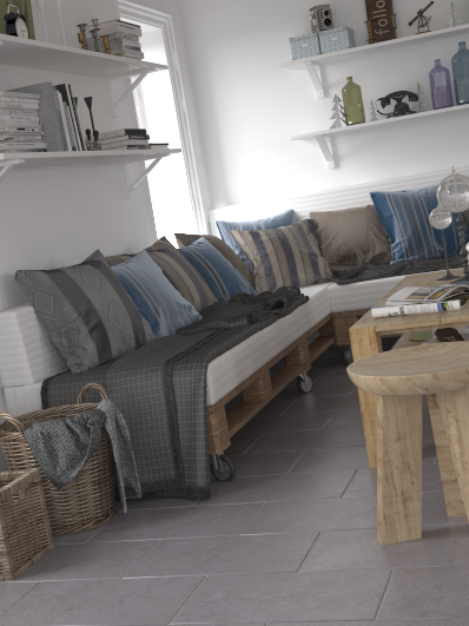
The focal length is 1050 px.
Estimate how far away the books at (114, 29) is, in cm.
494.5
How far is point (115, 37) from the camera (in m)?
4.925
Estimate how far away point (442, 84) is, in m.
5.681
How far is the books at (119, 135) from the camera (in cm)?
484.0
